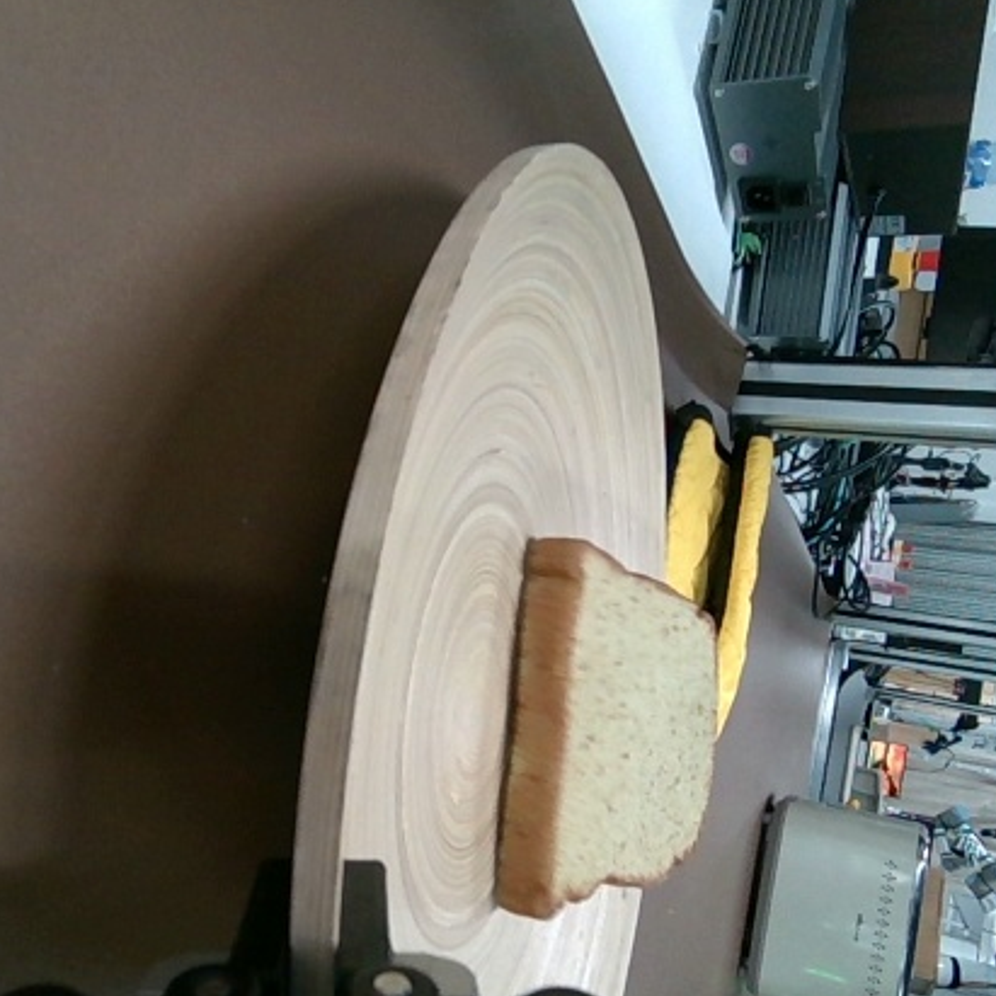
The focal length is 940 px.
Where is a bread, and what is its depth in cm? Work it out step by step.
Position in the image: (611, 733)
Opposite edges: (599, 883), (626, 572)
Size in pixels = sqrt((626 - 599)^2 + (883 - 572)^2) = 312 px
True size ≈ 10.6 cm
Distance = focal length * true size / size in pixels = 940 * 10.6 / 312 = 31.9 cm
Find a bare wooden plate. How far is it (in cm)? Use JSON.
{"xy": [514, 430], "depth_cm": 26.8}
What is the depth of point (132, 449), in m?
0.169
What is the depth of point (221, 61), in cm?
17.7
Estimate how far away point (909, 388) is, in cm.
56.0
